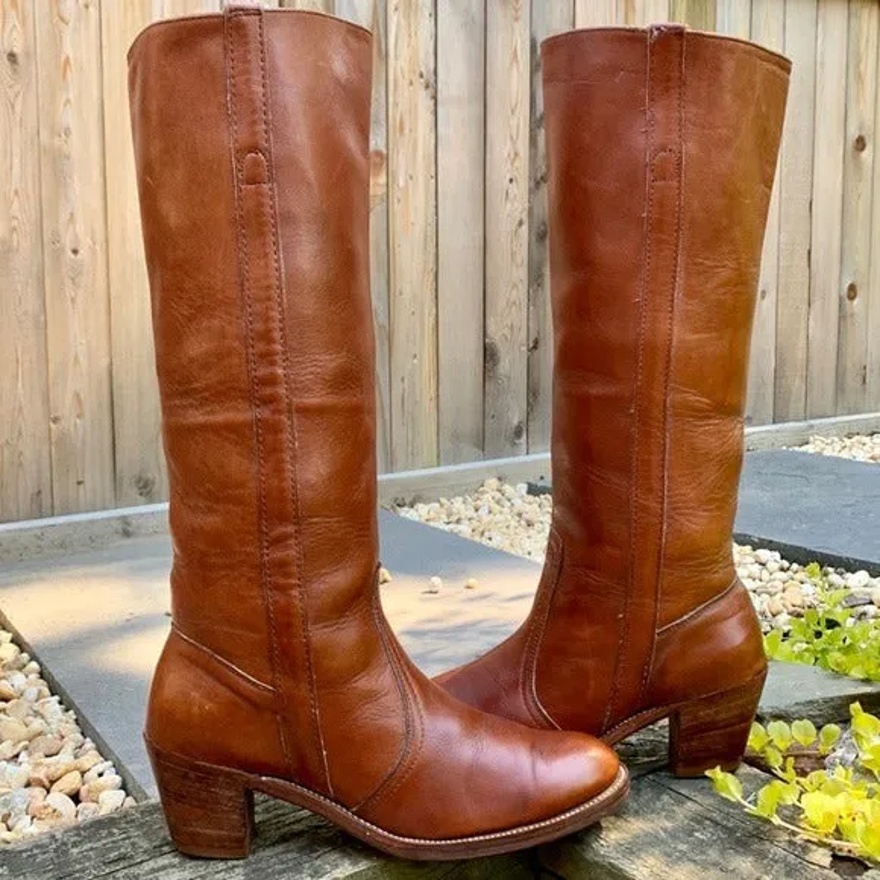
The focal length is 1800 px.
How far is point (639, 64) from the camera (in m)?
1.02
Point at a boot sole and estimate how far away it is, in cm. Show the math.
Pixel: (229, 814)
Edge pixels: (166, 804), (607, 814)
Apparent span = sqrt((607 - 166)^2 + (814 - 804)^2) = 441 px
True span ≈ 24.3 cm
Distance = focal length * true span / apparent span = 1800 * 24.3 / 441 = 99.2 cm
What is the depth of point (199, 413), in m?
0.97
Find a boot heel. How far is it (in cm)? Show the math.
Pixel: (204, 807)
Edge pixels: (147, 744), (246, 854)
Apparent span = sqrt((246 - 147)^2 + (854 - 744)^2) = 148 px
True span ≈ 8.2 cm
Distance = focal length * true span / apparent span = 1800 * 8.2 / 148 = 99.7 cm
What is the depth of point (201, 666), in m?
0.98
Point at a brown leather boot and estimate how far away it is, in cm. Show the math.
Pixel: (295, 475)
Edge pixels: (204, 20), (380, 845)
Apparent span = sqrt((380 - 204)^2 + (845 - 20)^2) = 844 px
True span ≈ 45.6 cm
Distance = focal length * true span / apparent span = 1800 * 45.6 / 844 = 97.3 cm
